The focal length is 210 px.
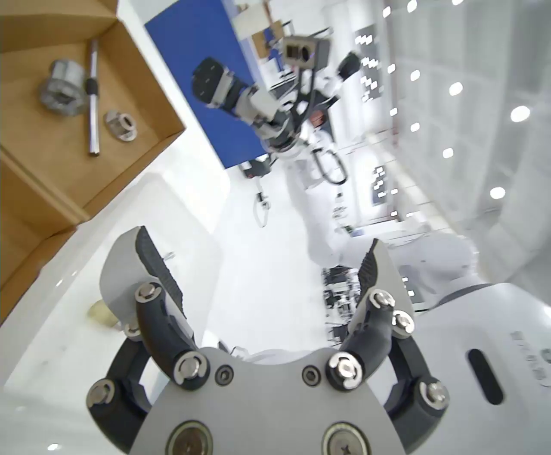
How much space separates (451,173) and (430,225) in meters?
1.461

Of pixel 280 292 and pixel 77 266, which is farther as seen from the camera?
pixel 280 292

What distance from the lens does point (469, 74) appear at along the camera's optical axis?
3.720 m

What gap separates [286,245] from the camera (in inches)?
143.70

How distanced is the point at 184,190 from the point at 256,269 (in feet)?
6.342

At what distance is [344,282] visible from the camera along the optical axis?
6.026m

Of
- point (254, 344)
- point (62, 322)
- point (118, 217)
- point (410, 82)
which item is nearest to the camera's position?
point (62, 322)

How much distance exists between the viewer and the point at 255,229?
8.448 ft

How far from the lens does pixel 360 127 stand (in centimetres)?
695.3

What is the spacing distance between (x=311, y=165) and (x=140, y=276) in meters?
0.371

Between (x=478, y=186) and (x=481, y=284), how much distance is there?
6113mm

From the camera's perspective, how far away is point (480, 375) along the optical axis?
0.241 meters

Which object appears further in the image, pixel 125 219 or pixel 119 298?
pixel 125 219

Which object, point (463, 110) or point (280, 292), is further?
point (463, 110)

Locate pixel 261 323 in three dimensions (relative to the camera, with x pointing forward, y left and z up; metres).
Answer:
(2.149, 0.066, -0.961)

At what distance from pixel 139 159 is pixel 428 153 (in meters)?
7.657

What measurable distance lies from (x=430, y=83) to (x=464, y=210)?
3.373 m

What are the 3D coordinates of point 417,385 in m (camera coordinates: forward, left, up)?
(0.065, -0.051, -0.052)

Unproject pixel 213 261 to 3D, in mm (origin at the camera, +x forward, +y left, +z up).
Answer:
(455, 120, -64)

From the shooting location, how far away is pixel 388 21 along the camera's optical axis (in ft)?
16.476

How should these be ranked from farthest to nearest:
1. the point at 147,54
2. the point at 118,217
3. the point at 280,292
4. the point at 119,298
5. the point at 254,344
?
the point at 280,292, the point at 254,344, the point at 147,54, the point at 118,217, the point at 119,298

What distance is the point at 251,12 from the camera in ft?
2.121

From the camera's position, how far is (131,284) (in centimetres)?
7.9
